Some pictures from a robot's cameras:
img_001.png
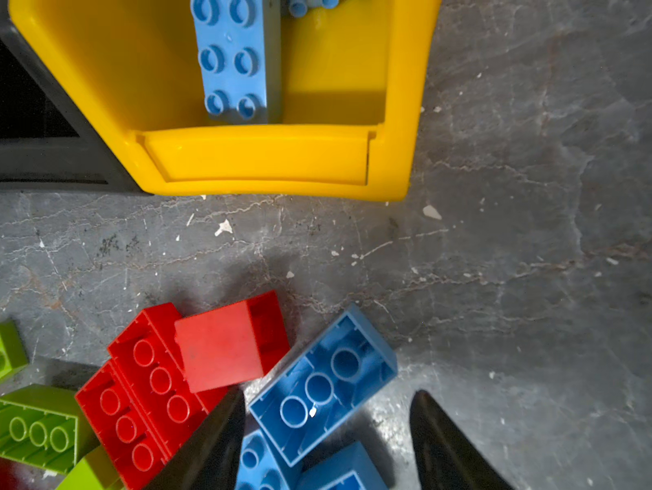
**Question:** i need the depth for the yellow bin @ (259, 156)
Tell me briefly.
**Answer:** The depth of the yellow bin @ (259, 156) is 0.11 m.

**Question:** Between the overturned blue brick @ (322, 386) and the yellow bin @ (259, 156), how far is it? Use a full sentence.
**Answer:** Going straight from the yellow bin @ (259, 156) to the overturned blue brick @ (322, 386) covers 0.10 m.

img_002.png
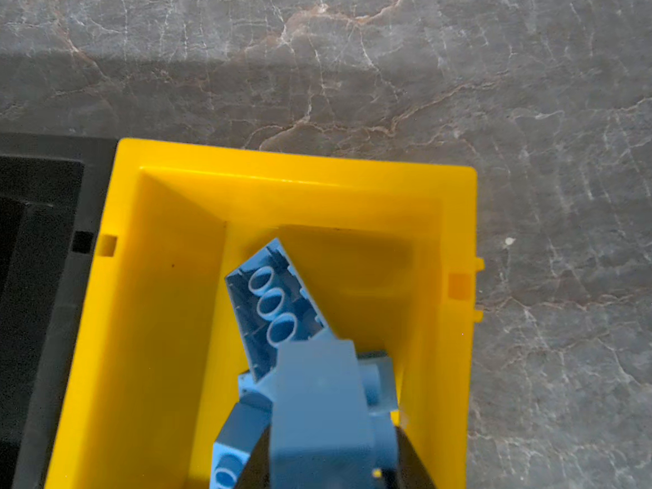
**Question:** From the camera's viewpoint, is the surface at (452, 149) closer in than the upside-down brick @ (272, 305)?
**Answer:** no

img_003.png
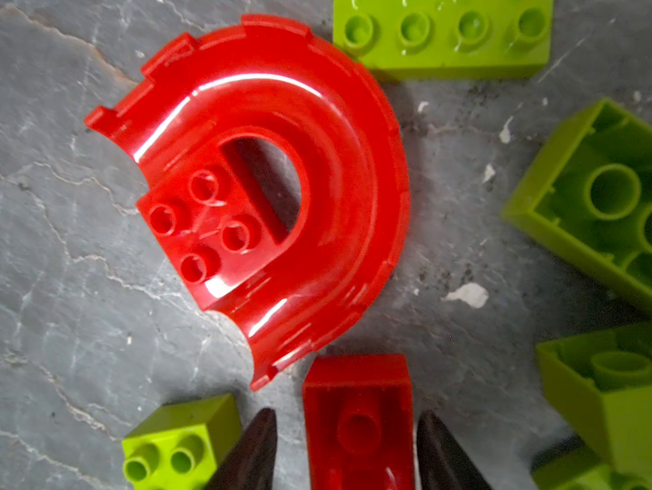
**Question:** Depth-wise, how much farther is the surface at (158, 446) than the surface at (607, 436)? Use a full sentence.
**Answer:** The range offset of the surface at (158, 446) beyond the surface at (607, 436) is 0.04 m.

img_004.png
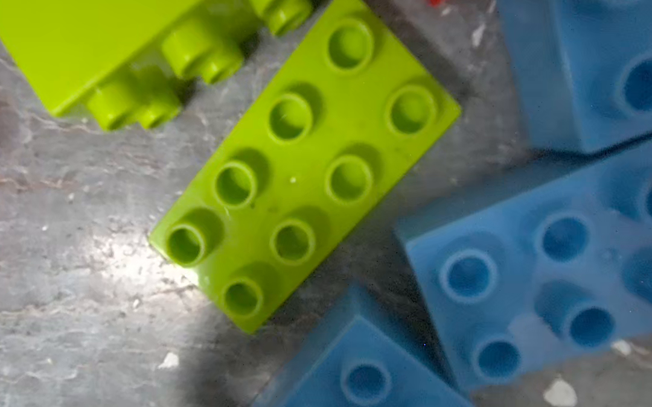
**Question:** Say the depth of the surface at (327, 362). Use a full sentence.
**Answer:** The distance from the camera to the surface at (327, 362) is 0.08 m.

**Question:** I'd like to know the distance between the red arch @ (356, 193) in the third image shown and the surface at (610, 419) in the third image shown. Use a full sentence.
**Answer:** Going straight from the red arch @ (356, 193) in the third image shown to the surface at (610, 419) in the third image shown covers 0.08 m.

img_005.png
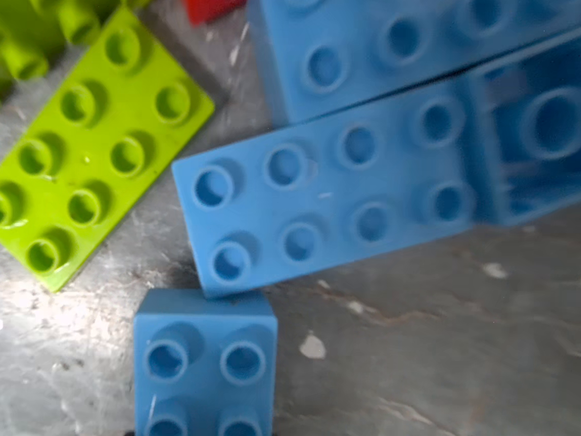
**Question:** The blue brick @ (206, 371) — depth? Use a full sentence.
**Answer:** The range from the camera to the blue brick @ (206, 371) is 0.07 m.

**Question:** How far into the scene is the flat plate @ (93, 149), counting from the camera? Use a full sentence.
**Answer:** Seen from the camera, the flat plate @ (93, 149) lies at a depth of 0.08 m.

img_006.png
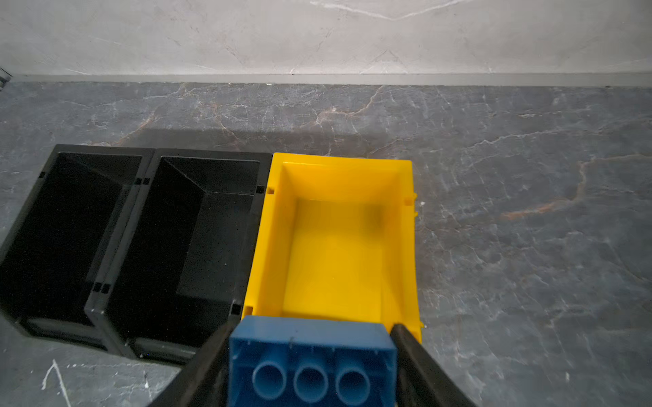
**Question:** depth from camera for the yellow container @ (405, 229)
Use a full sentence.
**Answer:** The yellow container @ (405, 229) has a depth from the camera of 0.17 m.

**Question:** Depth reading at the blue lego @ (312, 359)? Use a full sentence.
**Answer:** The photo places the blue lego @ (312, 359) at a depth of 0.07 m.

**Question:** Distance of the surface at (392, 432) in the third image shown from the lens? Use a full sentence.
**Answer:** From where the picture was taken, the surface at (392, 432) in the third image shown is about 0.09 m away.

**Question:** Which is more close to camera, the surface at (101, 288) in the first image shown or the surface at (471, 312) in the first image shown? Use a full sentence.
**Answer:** Comparing how far the surface at (101, 288) in the first image shown and the surface at (471, 312) in the first image shown are from the camera, the nearer is the surface at (471, 312) in the first image shown.

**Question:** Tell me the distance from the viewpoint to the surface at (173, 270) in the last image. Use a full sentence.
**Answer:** The scene depth at the surface at (173, 270) in the last image is 0.24 m.

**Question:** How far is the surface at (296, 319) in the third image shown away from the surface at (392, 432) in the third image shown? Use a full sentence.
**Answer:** The vector from the surface at (296, 319) in the third image shown to the surface at (392, 432) in the third image shown has a length of 0.04 m.

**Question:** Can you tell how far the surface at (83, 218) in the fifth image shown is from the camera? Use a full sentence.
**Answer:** The distance from the camera to the surface at (83, 218) in the fifth image shown is 0.08 m.

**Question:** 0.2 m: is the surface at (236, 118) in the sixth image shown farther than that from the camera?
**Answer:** yes

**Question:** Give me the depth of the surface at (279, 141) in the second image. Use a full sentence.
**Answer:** The distance from the camera to the surface at (279, 141) in the second image is 0.21 m.

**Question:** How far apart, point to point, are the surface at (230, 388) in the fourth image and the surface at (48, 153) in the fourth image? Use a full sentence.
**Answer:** The surface at (48, 153) in the fourth image lies at a distance from the surface at (230, 388) in the fourth image of about 0.07 m.

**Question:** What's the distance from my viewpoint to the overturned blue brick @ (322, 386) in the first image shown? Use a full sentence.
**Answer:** The overturned blue brick @ (322, 386) in the first image shown is at a depth of 0.12 m.

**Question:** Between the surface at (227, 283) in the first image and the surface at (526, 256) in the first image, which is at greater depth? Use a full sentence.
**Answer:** Looking at the surface at (227, 283) in the first image and the surface at (526, 256) in the first image, the one further back is the surface at (227, 283) in the first image.

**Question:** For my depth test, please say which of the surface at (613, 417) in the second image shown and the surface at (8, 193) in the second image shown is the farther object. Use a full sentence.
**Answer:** Checking the surface at (613, 417) in the second image shown against the surface at (8, 193) in the second image shown, the farther from the camera turns out to be the surface at (8, 193) in the second image shown.

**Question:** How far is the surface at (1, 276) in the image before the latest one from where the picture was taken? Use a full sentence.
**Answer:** Seen from the camera, the surface at (1, 276) in the image before the latest one lies at a depth of 0.08 m.

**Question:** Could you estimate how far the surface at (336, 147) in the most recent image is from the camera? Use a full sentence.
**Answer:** The distance between the lens and the surface at (336, 147) in the most recent image is 0.29 m.

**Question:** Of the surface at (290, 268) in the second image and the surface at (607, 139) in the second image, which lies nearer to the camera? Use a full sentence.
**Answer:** Of the surface at (290, 268) in the second image and the surface at (607, 139) in the second image, nearest the camera position is the surface at (290, 268) in the second image.

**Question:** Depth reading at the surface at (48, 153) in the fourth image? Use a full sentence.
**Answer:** Relative to the camera, the surface at (48, 153) in the fourth image sits at a depth of 0.09 m.

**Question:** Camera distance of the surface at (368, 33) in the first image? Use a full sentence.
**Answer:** From the lens, the surface at (368, 33) in the first image is about 0.13 m away.

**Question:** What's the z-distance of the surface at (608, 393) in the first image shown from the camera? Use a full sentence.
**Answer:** From the lens, the surface at (608, 393) in the first image shown is about 0.11 m away.

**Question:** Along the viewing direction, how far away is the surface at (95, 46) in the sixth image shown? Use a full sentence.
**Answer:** Relative to the camera, the surface at (95, 46) in the sixth image shown sits at a depth of 0.37 m.

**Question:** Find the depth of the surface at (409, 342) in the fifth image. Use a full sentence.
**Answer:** The range from the camera to the surface at (409, 342) in the fifth image is 0.11 m.

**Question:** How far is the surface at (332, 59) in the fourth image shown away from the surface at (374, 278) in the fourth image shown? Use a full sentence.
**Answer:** The distance of the surface at (332, 59) in the fourth image shown from the surface at (374, 278) in the fourth image shown is about 0.05 m.

